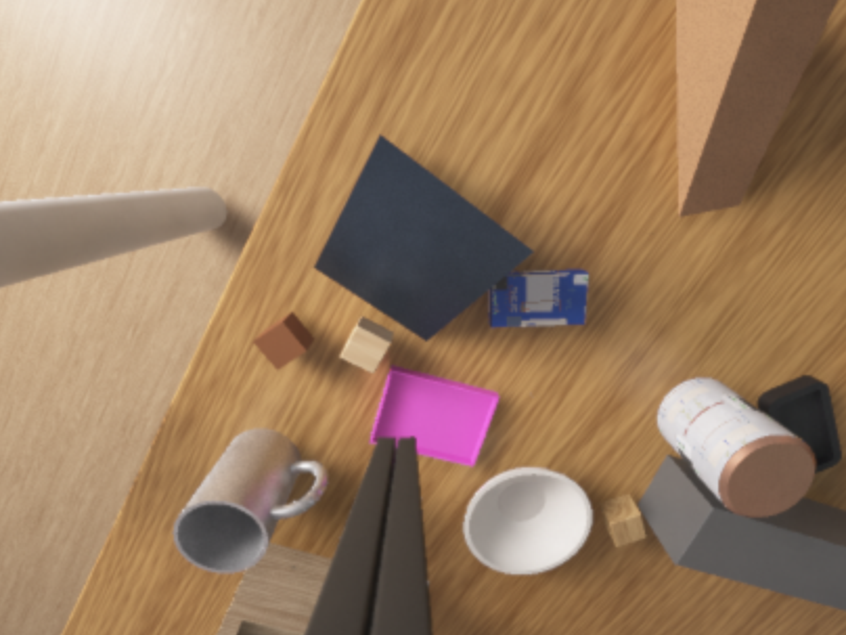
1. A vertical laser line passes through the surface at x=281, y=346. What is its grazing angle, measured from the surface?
90 degrees.
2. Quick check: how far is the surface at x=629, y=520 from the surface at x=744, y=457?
15.0 cm.
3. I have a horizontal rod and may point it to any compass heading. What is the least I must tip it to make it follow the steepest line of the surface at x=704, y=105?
90 degrees.
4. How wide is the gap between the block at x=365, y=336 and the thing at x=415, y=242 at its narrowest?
0.9 cm.
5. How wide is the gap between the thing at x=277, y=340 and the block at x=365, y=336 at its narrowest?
2.7 cm.
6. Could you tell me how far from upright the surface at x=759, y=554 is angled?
90 degrees.
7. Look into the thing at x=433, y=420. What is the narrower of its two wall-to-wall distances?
7.2 cm.
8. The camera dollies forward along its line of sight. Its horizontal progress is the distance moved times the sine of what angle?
17 degrees.
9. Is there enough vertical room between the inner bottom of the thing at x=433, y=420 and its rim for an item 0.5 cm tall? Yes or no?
Yes.
